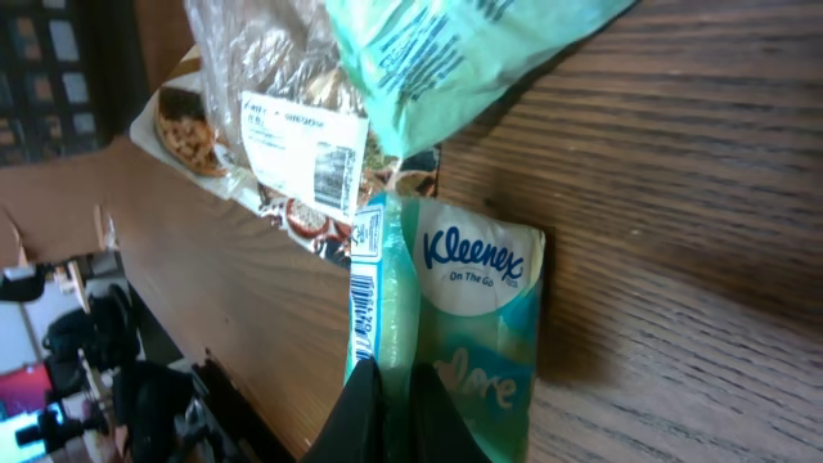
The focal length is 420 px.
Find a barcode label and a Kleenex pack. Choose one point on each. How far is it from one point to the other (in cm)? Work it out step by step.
Barcode label: pixel (364, 272), depth ~ 9.2 cm
Kleenex pack: pixel (446, 264), depth ~ 9.6 cm
Difference across the image ~ 1.8 cm
Depth difference = 9.6 - 9.2 = 0.4 cm
Straight-line distance = sqrt(difference across the image**2 + depth difference**2) = sqrt(1.8**2 + 0.4**2) = 1.8 cm
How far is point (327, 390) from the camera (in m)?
0.248
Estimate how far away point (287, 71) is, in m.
0.144
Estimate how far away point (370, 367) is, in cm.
8.7
